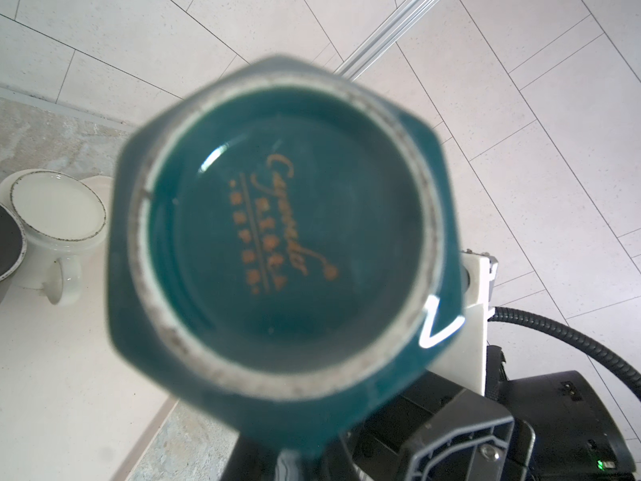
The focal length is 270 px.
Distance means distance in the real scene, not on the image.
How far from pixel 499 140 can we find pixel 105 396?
2.458ft

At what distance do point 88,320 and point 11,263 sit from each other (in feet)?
0.407

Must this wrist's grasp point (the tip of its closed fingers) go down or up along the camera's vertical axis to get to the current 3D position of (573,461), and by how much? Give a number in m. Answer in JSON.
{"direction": "down", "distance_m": 0.069}

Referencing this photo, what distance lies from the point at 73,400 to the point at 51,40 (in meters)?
0.406

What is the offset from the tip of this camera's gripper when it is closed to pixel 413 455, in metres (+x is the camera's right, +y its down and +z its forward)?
(0.047, 0.018, 0.010)

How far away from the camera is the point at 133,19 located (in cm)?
35.3

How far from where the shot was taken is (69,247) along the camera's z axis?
0.213m

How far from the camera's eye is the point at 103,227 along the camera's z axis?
0.798ft

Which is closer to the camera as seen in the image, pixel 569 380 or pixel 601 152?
pixel 569 380

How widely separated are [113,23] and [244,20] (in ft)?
0.629

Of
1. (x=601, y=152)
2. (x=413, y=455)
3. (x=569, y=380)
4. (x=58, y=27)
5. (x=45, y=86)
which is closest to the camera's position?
(x=413, y=455)

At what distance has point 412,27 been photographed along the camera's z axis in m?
0.636

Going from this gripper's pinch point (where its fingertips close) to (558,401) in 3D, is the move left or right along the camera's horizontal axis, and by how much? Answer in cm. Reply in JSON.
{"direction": "right", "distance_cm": 17.0}

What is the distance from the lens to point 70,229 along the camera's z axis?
21.7 centimetres

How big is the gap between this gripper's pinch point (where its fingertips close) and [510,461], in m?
0.126

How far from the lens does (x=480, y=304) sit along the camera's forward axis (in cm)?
16.5

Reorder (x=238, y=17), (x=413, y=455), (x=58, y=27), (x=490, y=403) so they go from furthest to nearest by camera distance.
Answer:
(x=238, y=17)
(x=58, y=27)
(x=490, y=403)
(x=413, y=455)

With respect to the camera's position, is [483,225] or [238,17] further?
[483,225]

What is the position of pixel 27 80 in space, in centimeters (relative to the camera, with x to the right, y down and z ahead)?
(-39.8, -20.5, 32.9)

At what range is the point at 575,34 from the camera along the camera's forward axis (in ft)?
1.806

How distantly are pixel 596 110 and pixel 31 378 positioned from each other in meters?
0.870

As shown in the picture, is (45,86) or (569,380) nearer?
(569,380)

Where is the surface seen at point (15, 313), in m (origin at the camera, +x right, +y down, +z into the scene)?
(-0.286, 0.063, 0.214)

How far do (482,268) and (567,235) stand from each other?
546 mm

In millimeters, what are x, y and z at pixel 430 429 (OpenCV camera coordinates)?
(45, 73, 114)

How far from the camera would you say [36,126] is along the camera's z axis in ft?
1.023

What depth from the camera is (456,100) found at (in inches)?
24.31
